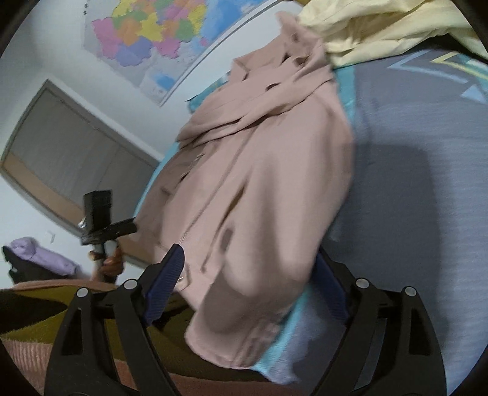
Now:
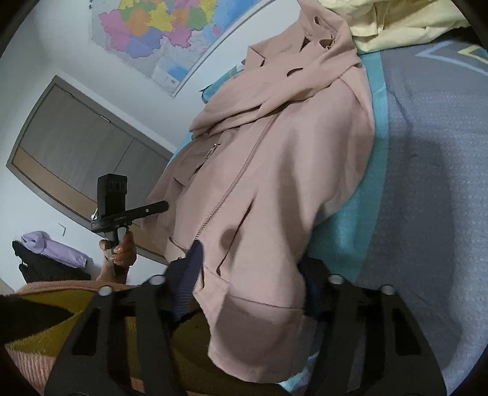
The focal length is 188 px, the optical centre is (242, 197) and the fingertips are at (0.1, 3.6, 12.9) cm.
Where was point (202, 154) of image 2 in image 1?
[187, 164]
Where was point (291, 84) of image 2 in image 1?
[268, 99]
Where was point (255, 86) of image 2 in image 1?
[236, 99]
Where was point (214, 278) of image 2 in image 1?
[199, 276]
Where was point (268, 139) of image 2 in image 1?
[246, 151]
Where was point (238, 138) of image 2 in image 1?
[219, 149]
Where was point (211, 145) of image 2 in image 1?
[195, 156]
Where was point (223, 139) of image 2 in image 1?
[206, 149]
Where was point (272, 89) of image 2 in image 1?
[252, 103]
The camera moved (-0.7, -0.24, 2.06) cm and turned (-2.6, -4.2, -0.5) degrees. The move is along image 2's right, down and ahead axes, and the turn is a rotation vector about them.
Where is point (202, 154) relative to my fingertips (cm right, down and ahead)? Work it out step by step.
Same point in image 1: (187, 164)
Lens distortion: small
With the camera's turn undone = (187, 164) rotated by (2.6, 4.2, 0.5) degrees = (202, 155)
Parallax in y = 155 - 154 = 1 px, too small to triangulate
Estimated depth: about 33.5 cm
Right of the camera: about -7.4 cm
Down from the camera: about -7.8 cm
From the fingertips = (right, down, depth) - fingertips = (-7.4, -7.8, 33.5) - (0.1, 3.6, 12.9) = (-7.5, -11.4, 20.6) cm
Between the fingers? no
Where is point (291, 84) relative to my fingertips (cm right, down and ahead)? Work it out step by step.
Same point in image 1: (268, 99)
Lens distortion: too large to triangulate
Estimated depth: about 18.5 cm
Right of the camera: about 5.6 cm
Down from the camera: about -13.1 cm
From the fingertips = (right, down, depth) - fingertips = (5.6, -13.1, 18.5) - (0.1, 3.6, 12.9) = (5.5, -16.7, 5.6) cm
Between the fingers? no
